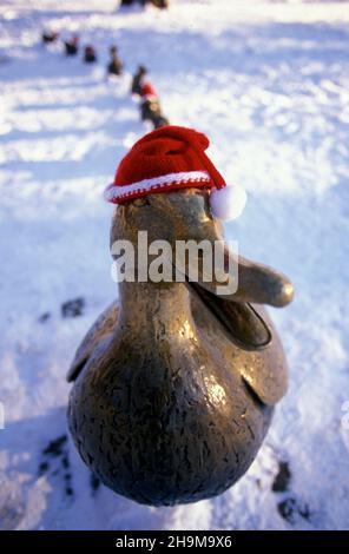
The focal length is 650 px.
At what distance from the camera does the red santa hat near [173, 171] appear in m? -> Approximately 1.22 metres.
